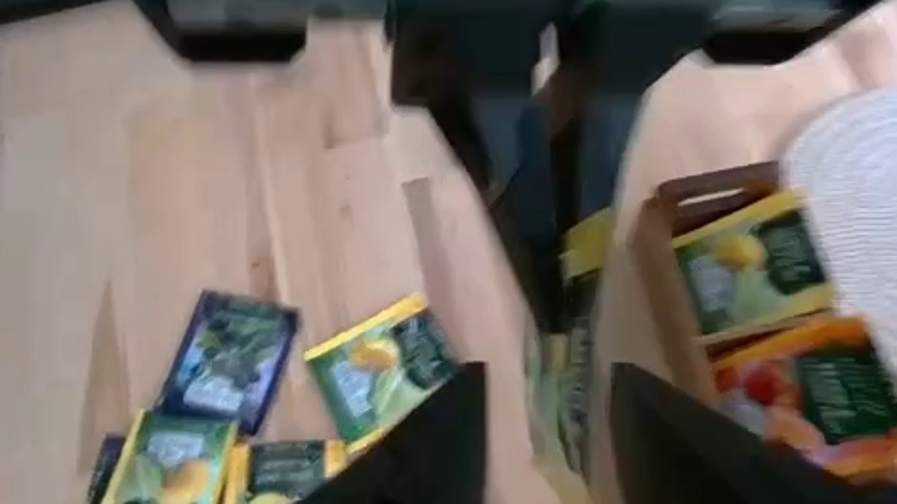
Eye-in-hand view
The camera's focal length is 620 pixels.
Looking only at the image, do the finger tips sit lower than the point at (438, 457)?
No.
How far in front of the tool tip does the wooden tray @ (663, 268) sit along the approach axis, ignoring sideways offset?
21.3 centimeters along the approach axis.
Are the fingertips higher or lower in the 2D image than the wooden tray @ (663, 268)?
The fingertips are lower in the 2D image.
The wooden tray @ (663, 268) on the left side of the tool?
No.
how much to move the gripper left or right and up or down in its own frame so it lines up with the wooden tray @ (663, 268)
It's 7.6 centimeters right and 5.4 centimeters down in the gripper's frame.
